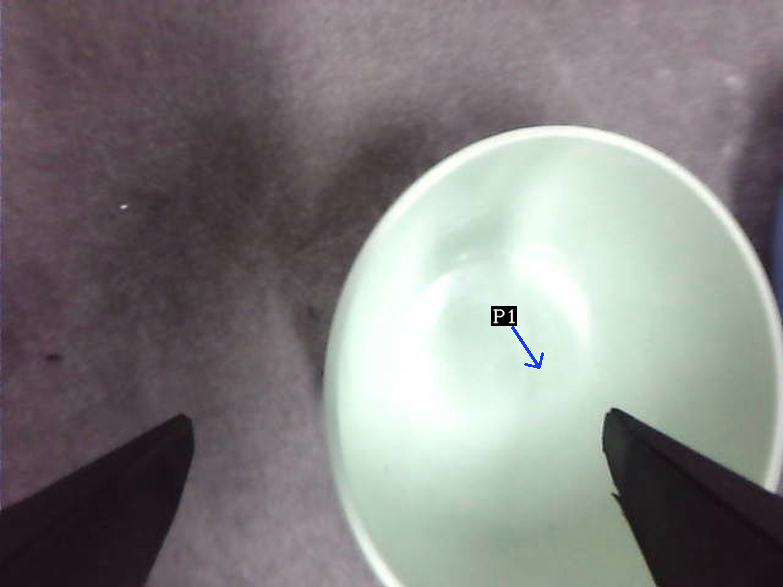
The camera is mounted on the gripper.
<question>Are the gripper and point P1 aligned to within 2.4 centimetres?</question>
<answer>No</answer>
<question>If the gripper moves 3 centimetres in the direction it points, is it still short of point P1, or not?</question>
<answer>Yes</answer>
